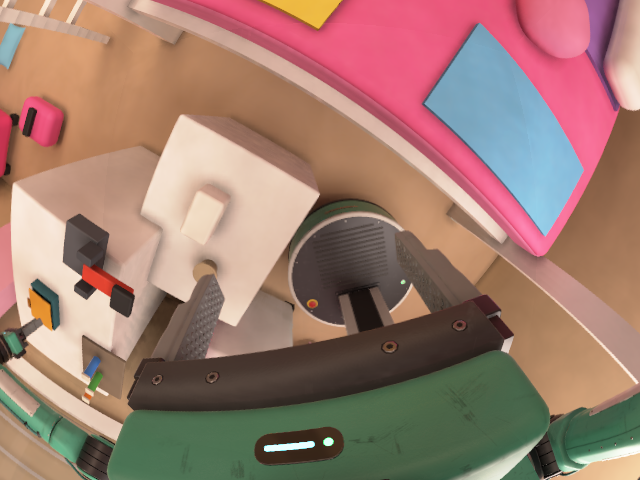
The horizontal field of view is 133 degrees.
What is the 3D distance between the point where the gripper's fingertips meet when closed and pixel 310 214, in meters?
1.072

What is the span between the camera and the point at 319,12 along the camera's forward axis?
390mm

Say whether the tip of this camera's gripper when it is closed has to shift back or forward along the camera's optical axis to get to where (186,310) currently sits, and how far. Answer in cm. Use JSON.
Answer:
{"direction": "back", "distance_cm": 3.8}

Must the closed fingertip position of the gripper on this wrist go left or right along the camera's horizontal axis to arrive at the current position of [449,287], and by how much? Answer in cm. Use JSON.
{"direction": "right", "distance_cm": 6.0}

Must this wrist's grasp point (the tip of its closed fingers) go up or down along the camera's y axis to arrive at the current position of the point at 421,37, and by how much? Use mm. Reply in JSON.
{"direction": "up", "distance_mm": 427}

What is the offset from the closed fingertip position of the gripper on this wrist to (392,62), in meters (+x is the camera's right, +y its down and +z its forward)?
(0.150, -0.364, 0.287)

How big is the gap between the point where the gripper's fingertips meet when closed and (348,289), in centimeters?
104.9

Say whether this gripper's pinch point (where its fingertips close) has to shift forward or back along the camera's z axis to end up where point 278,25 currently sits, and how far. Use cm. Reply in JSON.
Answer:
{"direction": "forward", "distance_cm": 24.5}

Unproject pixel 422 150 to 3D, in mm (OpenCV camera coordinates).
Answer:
(269, -235, 665)

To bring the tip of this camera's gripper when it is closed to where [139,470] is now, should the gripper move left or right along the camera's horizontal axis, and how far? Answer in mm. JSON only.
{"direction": "left", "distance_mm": 34}

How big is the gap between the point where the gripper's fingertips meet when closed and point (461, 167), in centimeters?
54.7

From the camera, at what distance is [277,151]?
96.7cm

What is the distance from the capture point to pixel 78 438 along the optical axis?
0.287 metres

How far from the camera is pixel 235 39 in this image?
1.996 feet

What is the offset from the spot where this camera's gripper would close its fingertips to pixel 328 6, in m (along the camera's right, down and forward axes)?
(0.024, -0.451, 0.222)

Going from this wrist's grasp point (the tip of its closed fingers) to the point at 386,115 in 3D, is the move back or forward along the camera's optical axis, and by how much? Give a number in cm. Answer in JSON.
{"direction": "forward", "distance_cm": 40.3}

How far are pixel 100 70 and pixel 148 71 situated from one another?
0.323 meters

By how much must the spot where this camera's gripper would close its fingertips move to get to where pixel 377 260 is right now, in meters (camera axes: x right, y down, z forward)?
(0.250, 0.069, 0.977)

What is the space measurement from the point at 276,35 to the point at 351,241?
2.650 ft

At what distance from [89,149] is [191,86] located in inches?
26.99
